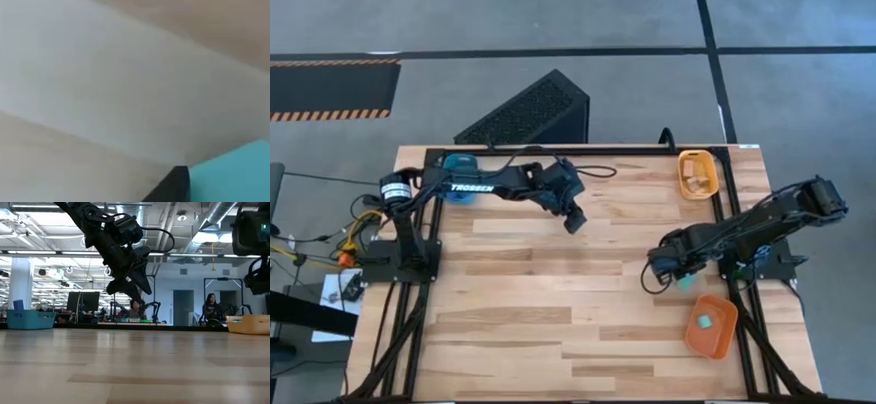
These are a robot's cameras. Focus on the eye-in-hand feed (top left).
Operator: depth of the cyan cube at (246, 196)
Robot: 9.1 centimeters.
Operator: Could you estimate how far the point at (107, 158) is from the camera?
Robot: 12.4 centimeters.
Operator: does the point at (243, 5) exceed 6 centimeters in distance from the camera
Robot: Yes.
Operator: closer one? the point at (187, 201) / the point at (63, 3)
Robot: The point at (187, 201).
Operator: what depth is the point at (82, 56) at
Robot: 11.4 centimeters.
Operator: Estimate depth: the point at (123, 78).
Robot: 11.5 centimeters.
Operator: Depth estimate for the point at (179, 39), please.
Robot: 11.0 centimeters.
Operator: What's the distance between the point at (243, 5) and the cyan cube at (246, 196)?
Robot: 5.7 centimeters.
